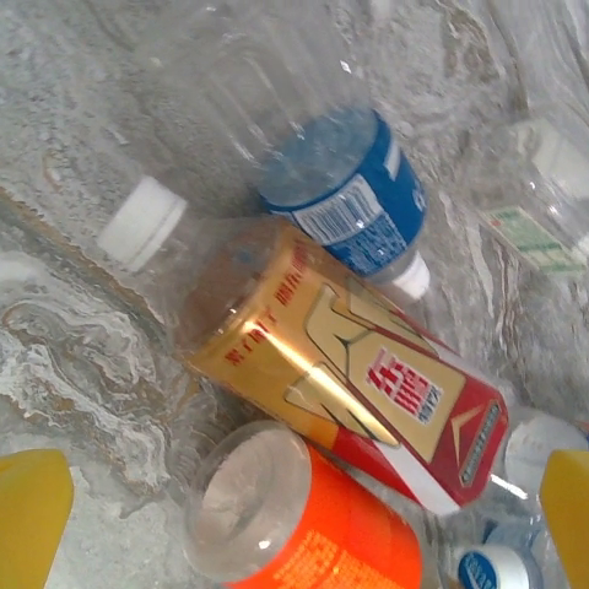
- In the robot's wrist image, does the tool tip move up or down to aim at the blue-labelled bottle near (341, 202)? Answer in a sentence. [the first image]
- For pointing at the blue-labelled bottle near (341, 202), the required shift in the wrist image is up.
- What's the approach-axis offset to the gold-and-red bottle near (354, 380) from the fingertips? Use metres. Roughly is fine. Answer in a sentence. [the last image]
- The remaining forward travel before the fingers are even with the gold-and-red bottle near (354, 380) is 0.07 m.
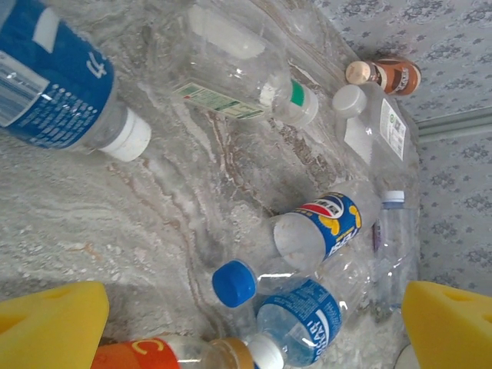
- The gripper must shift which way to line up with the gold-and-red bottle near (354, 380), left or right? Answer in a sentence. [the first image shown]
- To bring the tool in line with the gold-and-red bottle near (354, 380), nudge it right.
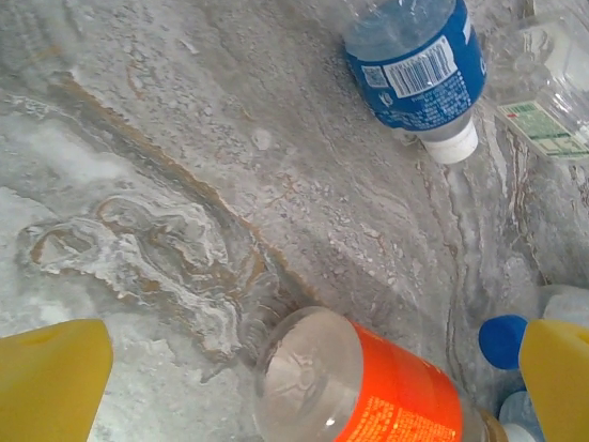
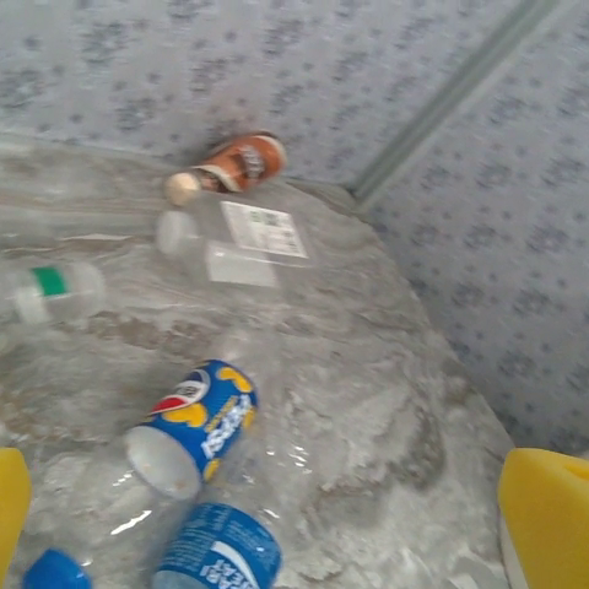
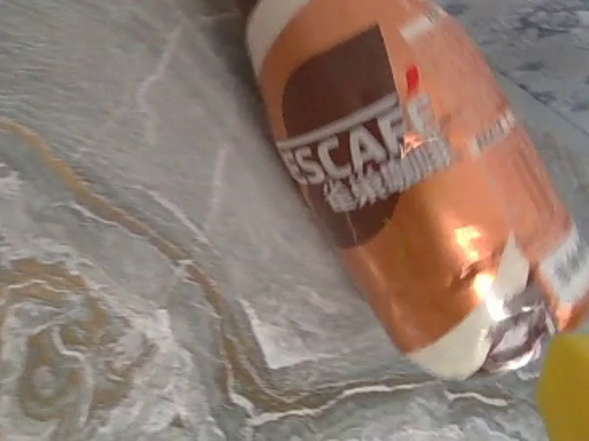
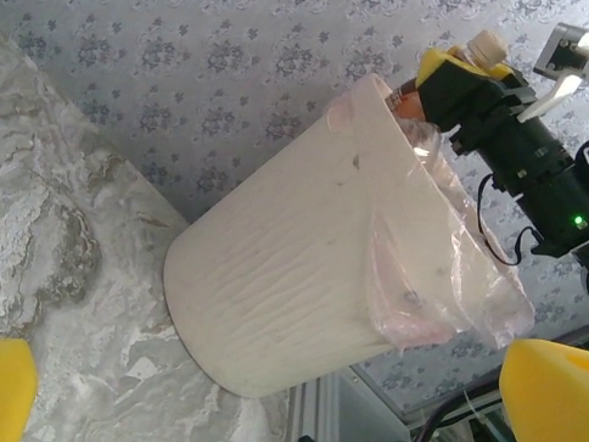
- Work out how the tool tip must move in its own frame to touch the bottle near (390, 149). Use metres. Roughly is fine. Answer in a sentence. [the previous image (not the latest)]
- To land the fingertips on the bottle near (390, 149), translate the gripper 0.04 m right, 0.01 m up and 0.06 m forward.
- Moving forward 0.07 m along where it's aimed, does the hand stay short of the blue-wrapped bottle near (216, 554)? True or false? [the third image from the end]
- true
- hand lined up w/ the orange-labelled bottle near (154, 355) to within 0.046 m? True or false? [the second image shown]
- false
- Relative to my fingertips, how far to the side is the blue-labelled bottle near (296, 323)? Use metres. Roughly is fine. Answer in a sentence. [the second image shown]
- The sideways correction needed to align the end effector with the blue-labelled bottle near (296, 323) is 0.03 m right.
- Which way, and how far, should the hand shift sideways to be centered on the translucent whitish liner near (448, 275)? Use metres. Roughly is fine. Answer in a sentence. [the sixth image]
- Lining my fingers up with the translucent whitish liner near (448, 275) takes a sideways move of 0.14 m right.
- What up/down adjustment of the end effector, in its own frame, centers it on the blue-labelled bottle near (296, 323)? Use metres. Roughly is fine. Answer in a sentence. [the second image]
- The TCP, moving up or down in the tool frame to center on the blue-labelled bottle near (296, 323), needs to go 0.13 m down.
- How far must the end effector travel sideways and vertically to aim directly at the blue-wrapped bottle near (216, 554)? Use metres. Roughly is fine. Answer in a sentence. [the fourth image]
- Pointing the fingers straight at the blue-wrapped bottle near (216, 554) calls for a shift of 0.02 m left and 0.16 m down.
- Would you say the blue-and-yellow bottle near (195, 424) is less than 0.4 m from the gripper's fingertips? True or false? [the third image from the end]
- true
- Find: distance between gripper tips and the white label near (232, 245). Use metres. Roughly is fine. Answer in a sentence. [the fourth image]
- Measured from the fingertips, the white label near (232, 245) is 0.35 m away.
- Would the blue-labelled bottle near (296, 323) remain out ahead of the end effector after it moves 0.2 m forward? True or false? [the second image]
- false
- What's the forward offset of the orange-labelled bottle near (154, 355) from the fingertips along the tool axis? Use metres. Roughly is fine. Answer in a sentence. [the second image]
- Counting only the direction the gripper points, the orange-labelled bottle near (154, 355) is ahead of the jaw tips by 0.04 m.
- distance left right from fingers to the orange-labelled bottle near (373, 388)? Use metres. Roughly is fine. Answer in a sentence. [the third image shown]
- Compared with the fingertips, the orange-labelled bottle near (373, 388) sits off to the side by 0.02 m right.
